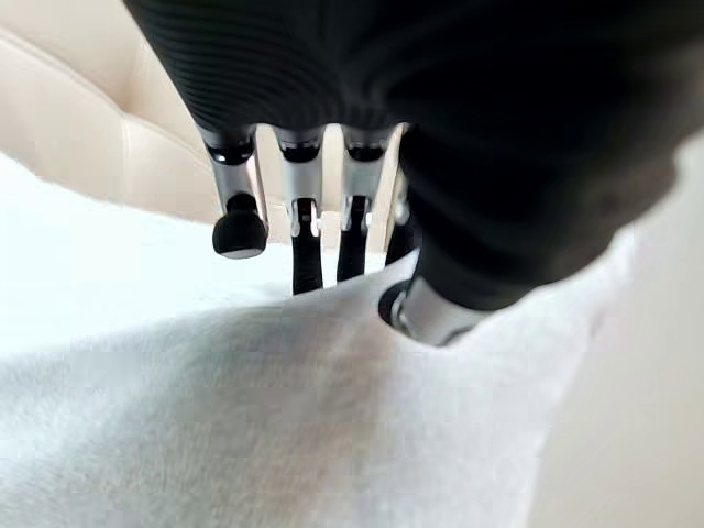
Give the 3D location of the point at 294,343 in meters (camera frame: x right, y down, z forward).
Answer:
(-0.020, 0.019, 0.108)

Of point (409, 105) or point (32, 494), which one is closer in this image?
point (409, 105)

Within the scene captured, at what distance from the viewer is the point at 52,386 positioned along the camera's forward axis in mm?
130

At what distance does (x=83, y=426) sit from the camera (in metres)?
0.111

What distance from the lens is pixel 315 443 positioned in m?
0.107

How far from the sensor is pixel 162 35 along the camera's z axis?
0.064 meters

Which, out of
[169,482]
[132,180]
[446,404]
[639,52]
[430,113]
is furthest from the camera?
[132,180]

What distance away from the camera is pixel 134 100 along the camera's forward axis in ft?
1.238

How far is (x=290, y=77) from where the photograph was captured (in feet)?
0.229

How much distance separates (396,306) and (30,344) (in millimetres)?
180

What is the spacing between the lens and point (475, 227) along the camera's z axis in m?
0.062

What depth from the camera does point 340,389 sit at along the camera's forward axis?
4.34 inches

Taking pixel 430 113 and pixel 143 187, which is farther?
pixel 143 187

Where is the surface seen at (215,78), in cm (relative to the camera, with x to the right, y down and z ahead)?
(-3.0, -4.3, 7.3)

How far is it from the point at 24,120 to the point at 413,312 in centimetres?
37.3

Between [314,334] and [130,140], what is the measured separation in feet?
1.310

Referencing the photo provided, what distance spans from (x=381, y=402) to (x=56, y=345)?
148mm

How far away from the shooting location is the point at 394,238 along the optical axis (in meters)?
0.129

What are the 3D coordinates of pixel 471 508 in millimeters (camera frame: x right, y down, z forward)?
(44, 88, 135)

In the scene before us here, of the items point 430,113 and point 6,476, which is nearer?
point 430,113

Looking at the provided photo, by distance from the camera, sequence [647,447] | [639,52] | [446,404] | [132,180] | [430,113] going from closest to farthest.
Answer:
1. [639,52]
2. [430,113]
3. [446,404]
4. [132,180]
5. [647,447]

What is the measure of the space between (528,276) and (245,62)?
6.7 cm

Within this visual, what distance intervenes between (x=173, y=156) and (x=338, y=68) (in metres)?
0.456
